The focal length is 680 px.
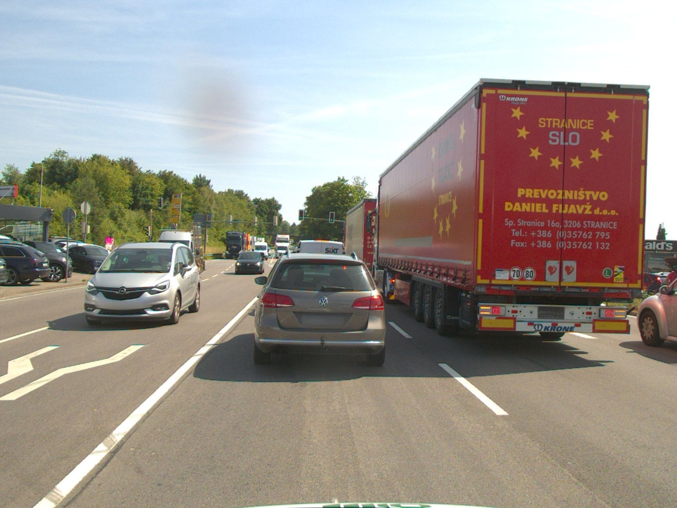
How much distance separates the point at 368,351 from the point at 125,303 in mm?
7006

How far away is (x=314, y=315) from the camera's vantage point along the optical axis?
839cm

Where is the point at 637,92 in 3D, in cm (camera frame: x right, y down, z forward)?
(445, -230, 1015)

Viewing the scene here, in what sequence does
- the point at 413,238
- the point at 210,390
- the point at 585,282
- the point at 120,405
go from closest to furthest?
the point at 120,405 → the point at 210,390 → the point at 585,282 → the point at 413,238

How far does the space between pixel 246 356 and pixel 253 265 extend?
115ft

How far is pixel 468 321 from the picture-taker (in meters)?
10.6

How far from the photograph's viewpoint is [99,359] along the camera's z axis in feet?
31.9

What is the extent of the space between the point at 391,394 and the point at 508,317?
141 inches

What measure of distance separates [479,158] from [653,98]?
2.65 m

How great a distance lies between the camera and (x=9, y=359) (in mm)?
9501

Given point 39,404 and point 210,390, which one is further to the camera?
point 210,390

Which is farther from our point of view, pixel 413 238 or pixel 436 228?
pixel 413 238

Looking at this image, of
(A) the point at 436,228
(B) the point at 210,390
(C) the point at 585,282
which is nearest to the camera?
(B) the point at 210,390

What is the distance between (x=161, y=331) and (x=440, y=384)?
6.54m

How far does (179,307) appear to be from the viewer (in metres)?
14.4

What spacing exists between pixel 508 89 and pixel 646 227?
9.42 feet

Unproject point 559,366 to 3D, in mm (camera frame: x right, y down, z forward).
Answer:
(3101, 1500, 9577)

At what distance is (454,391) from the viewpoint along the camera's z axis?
7.58 metres

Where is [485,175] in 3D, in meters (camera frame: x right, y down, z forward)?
(2.16, -1.10, 10.08)

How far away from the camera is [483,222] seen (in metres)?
10.1

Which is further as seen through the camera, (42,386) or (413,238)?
(413,238)

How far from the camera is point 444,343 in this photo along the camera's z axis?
38.5 feet

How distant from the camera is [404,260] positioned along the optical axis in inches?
700
